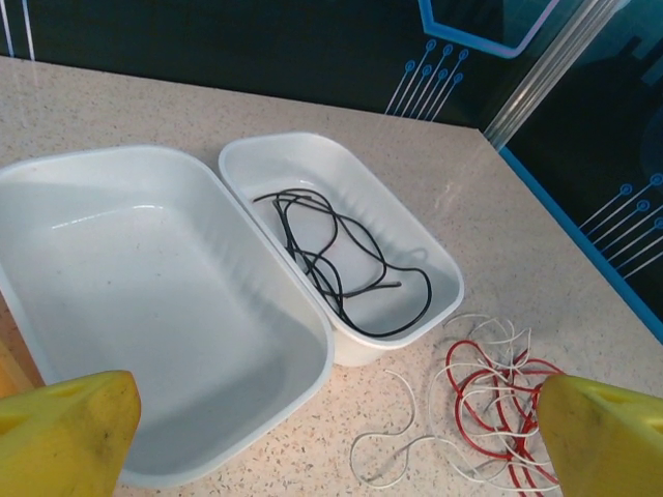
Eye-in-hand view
Input: Along the gripper's pointing direction, how far is the fingertip plane from the white tray seen at <311, 166>?
Options: 568 mm | 389 mm
Output: 389 mm
Input: How far apart sideways are the gripper tips and the white tray seen at <311, 166>, and in what direction?
Options: left 32 mm | right 32 mm
Output: left 32 mm
